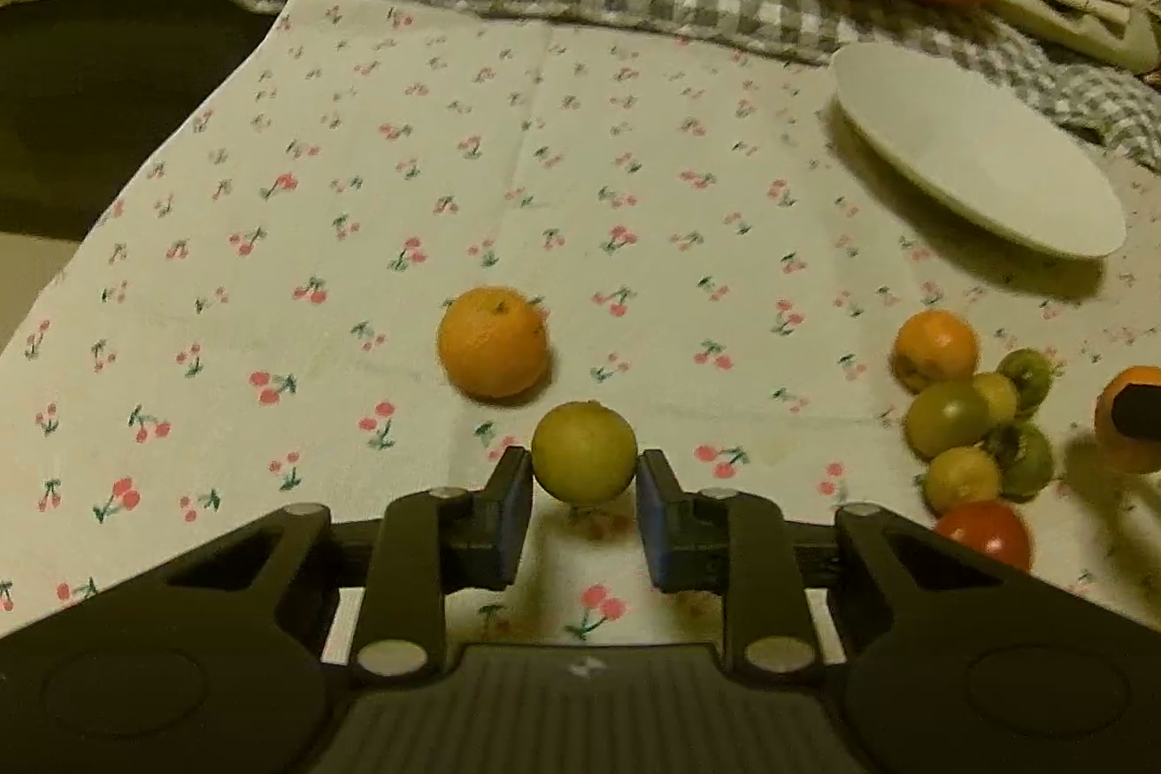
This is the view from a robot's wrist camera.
**After swapping the red tomato seen at [989, 526] with the orange seen at [493, 342], is the red tomato seen at [989, 526] on the right or left side of the orange seen at [493, 342], as seen by the camera? Return JSON.**
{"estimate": "left"}

**Filling the blank in 'the orange seen at [493, 342] is to the ___ of the red tomato seen at [989, 526]', which word makes it true, right or left? Return JSON.**
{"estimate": "left"}

**If this image loads line by line from the top down, which of the red tomato seen at [989, 526] or the orange seen at [493, 342] appears on screen first? Return JSON.**
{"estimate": "the orange"}

